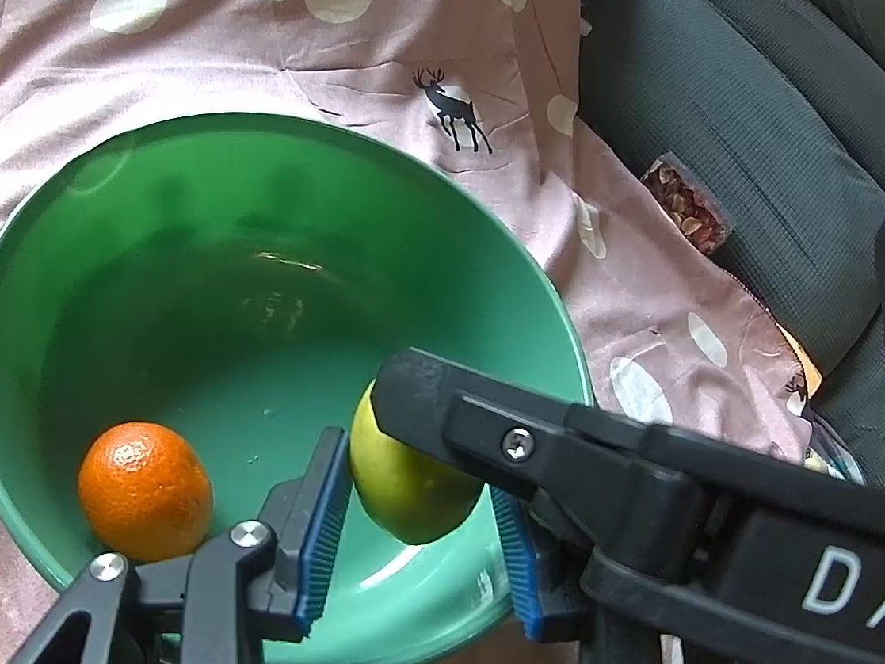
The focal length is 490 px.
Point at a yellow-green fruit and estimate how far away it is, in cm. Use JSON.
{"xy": [420, 498], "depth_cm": 10.0}
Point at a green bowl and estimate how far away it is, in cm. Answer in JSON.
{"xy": [218, 276], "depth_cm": 20.7}
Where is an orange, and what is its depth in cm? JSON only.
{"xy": [143, 480], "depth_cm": 11.5}
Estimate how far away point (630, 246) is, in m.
0.487
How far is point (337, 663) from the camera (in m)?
0.082
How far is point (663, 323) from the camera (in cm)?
41.7
